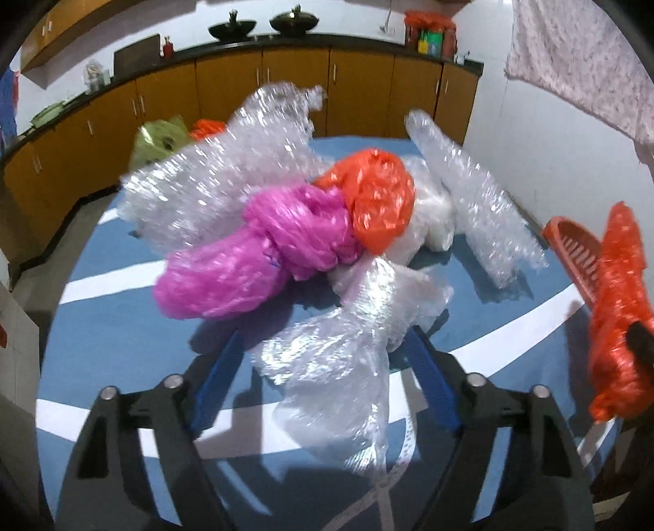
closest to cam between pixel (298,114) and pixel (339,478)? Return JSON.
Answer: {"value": "pixel (339,478)"}
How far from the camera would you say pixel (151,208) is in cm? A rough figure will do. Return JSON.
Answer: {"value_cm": 11}
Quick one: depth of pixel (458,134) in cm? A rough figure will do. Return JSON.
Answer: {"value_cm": 158}
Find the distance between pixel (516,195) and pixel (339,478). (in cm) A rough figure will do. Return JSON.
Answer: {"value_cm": 184}
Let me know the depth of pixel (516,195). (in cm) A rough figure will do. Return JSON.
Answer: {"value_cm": 128}
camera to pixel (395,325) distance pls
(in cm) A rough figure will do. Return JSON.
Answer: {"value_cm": 11}
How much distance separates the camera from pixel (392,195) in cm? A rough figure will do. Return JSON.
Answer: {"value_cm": 14}
